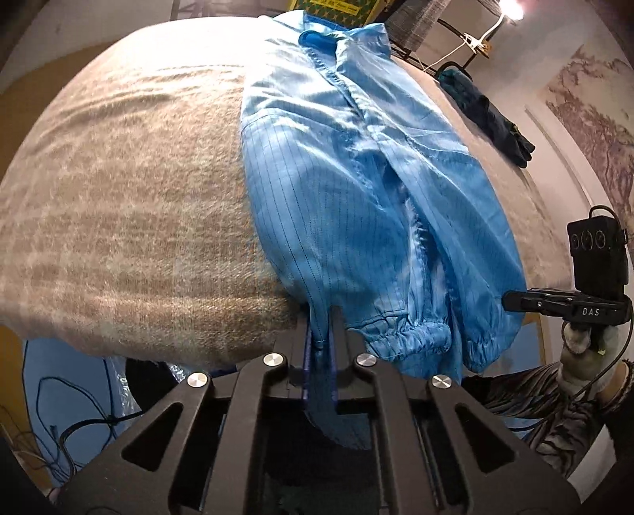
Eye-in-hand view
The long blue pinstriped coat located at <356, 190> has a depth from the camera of 16 cm.
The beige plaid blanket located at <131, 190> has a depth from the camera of 13 cm.
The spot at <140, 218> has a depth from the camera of 13 cm.
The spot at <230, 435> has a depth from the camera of 4 cm.
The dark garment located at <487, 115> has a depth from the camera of 42 cm.
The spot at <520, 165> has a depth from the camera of 52 cm.
